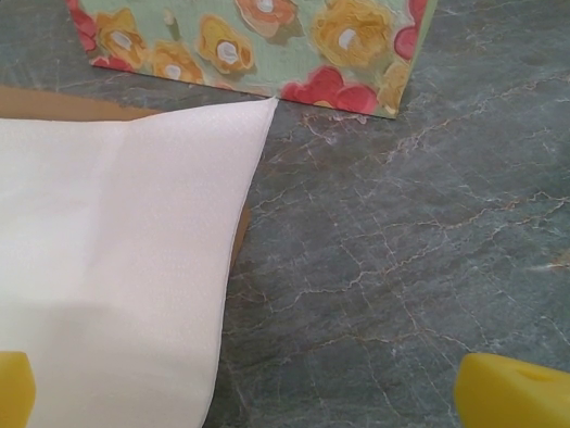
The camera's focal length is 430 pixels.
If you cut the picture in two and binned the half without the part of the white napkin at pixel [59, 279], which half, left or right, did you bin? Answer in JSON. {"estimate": "right"}
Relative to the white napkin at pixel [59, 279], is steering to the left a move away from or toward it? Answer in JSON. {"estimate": "toward"}
